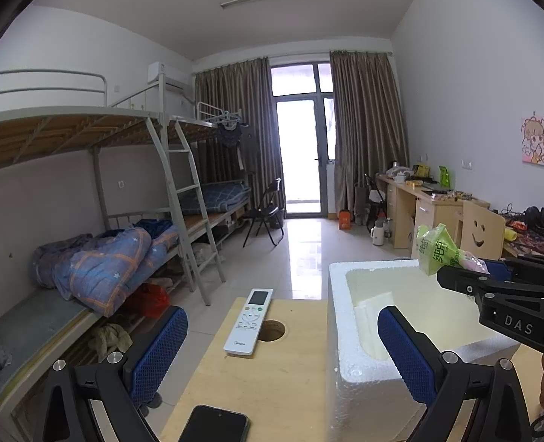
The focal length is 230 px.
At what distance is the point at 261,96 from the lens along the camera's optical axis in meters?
3.295

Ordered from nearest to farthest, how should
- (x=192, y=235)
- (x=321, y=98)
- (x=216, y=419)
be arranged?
1. (x=216, y=419)
2. (x=192, y=235)
3. (x=321, y=98)

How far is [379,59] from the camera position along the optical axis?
270.9 cm

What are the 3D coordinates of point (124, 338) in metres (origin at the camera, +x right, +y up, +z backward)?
(-0.955, -0.721, -1.122)

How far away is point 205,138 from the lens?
3.200 m

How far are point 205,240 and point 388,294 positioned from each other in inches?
93.75

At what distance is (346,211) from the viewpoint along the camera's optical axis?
130.62 inches

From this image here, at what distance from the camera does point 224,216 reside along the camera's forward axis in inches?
106.48

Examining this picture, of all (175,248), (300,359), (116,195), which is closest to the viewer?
(300,359)

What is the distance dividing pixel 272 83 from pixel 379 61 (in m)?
1.762

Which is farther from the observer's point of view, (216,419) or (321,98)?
(321,98)

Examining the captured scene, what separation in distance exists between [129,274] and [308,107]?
339.2 centimetres

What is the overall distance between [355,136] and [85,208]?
11.523ft

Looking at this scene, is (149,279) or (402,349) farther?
(149,279)

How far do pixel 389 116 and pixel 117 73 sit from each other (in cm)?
372.4

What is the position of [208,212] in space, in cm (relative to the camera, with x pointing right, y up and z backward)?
(-78.6, 11.0, -282.6)

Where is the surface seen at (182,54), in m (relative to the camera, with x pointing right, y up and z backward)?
(-1.538, 2.858, -2.973)

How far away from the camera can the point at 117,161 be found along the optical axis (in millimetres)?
2128

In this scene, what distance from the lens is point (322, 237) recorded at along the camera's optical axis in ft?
9.423

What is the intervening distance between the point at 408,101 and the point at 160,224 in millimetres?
3462

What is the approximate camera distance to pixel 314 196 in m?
3.734

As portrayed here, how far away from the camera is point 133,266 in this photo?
1.082 metres

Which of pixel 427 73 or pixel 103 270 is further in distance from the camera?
pixel 427 73
